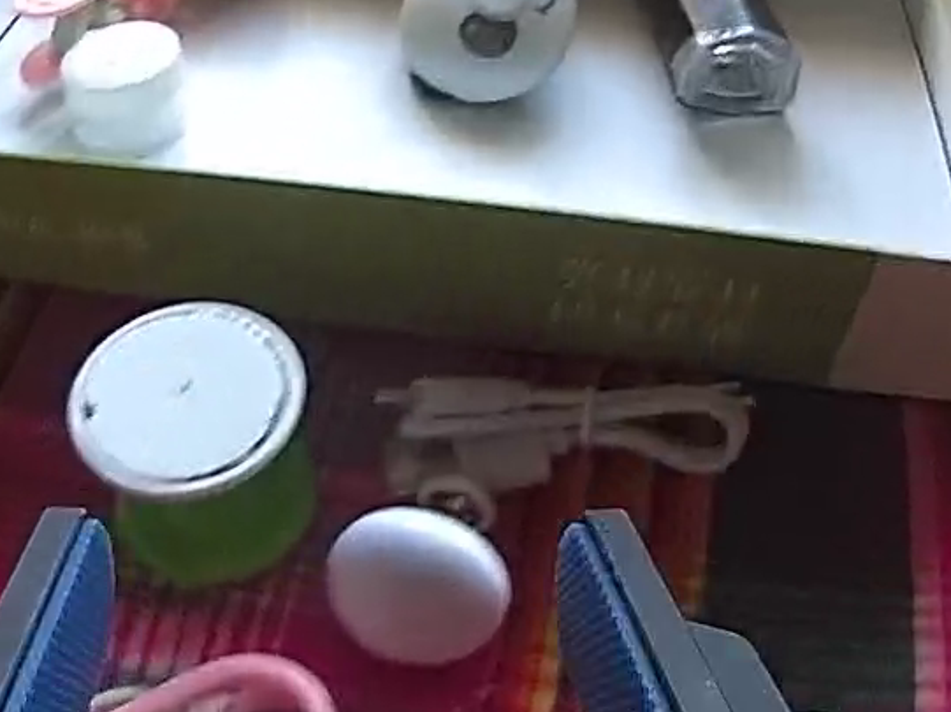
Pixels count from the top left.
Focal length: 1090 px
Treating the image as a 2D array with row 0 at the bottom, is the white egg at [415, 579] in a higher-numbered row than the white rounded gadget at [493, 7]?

no

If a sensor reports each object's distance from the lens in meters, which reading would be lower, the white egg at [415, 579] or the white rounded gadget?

the white egg

